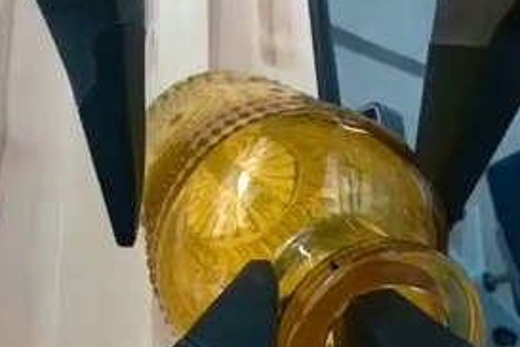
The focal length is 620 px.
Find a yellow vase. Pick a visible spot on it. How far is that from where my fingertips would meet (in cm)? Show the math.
Where the fingertips would meet: pixel (312, 292), depth ≈ 11.0 cm
Yellow vase: pixel (286, 185), depth ≈ 11.3 cm
Ahead = object depth - fingertip depth = 11.3 - 11.0 = 0.3 cm
Right of the fingertips ≈ -0.4 cm
Down from the fingertips ≈ -1.9 cm
Distance = √(ahead² + right² + down²) = √(0.3² + (-0.4)² + (-1.9)²) = 2.0 cm
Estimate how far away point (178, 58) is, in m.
0.399
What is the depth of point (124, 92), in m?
0.129
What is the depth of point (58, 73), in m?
0.345
